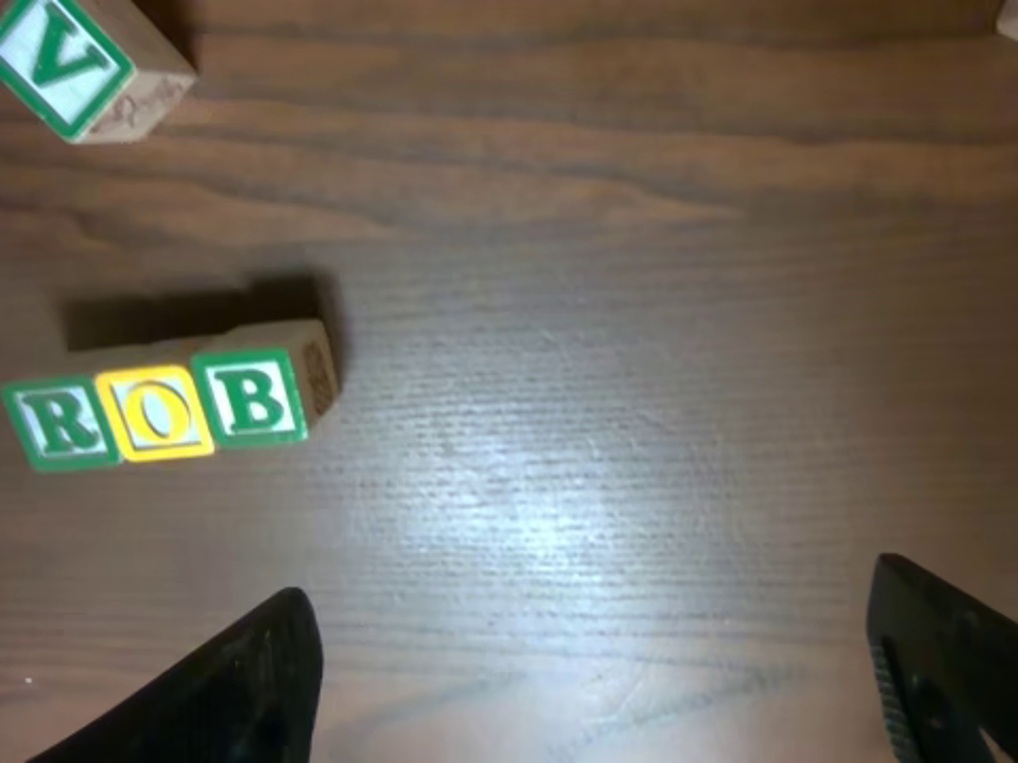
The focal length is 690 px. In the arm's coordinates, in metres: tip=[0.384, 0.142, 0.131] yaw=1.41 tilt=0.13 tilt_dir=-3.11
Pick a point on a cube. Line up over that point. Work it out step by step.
Cube: pixel (264, 367)
Going straight down, the gripper lands at: (582, 357)
Error right in the image ≈ -0.093 m
Error up in the image ≈ 0.004 m
Image right, in the arm's axes = (cos(yaw), sin(yaw)) = (cos(1.41), sin(1.41)) = (0.160, 0.987)
Image up, in the arm's axes = (-sin(yaw), cos(yaw)) = (-0.987, 0.160)
Move = error right × image right + error up × image up = -0.093 × (0.160, 0.987) + 0.004 × (-0.987, 0.160) = (-0.019, -0.091) m
Goal = tip + move = (0.384, 0.142) + (-0.019, -0.091) = (0.365, 0.051) m
Distance to move = √((-0.019)² + (-0.091)²) = 0.093 m
Lined up before the move (within 0.02 m)? 0.093 ≥ 0.02, so no
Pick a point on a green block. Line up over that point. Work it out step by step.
Green block: pixel (56, 412)
Going straight down, the gripper lands at: (582, 357)
Error right in the image ≈ -0.159 m
Error up in the image ≈ -0.012 m
Image right, in the arm's axes = (cos(yaw), sin(yaw)) = (cos(1.41), sin(1.41)) = (0.160, 0.987)
Image up, in the arm's axes = (-sin(yaw), cos(yaw)) = (-0.987, 0.160)
Move = error right × image right + error up × image up = -0.159 × (0.160, 0.987) + (-0.012) × (-0.987, 0.160) = (-0.014, -0.159) m
Goal = tip + move = (0.384, 0.142) + (-0.014, -0.159) = (0.370, -0.017) m
Distance to move = √((-0.014)² + (-0.159)²) = 0.160 m
Lined up before the move (within 0.02 m)? 0.160 ≥ 0.02, so no
